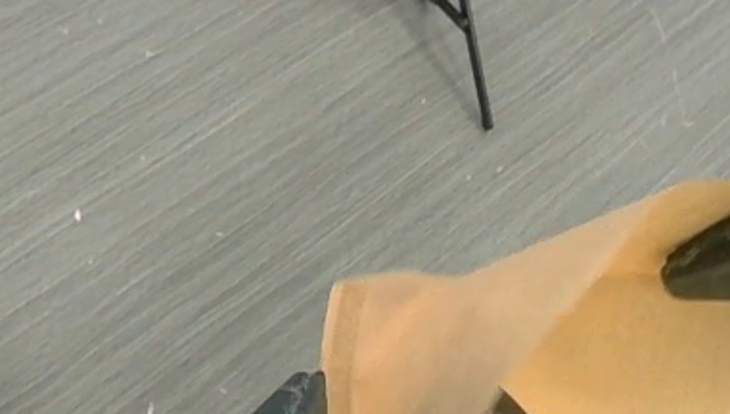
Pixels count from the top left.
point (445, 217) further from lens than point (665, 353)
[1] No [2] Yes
[2] Yes

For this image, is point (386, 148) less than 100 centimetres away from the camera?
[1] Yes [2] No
[1] Yes

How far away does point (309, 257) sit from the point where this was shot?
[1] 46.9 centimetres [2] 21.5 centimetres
[1] 46.9 centimetres

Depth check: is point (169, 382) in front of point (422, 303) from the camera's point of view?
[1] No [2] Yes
[1] No

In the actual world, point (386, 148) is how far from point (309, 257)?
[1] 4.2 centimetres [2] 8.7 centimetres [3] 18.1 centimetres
[2] 8.7 centimetres

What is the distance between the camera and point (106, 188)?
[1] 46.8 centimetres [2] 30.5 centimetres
[1] 46.8 centimetres

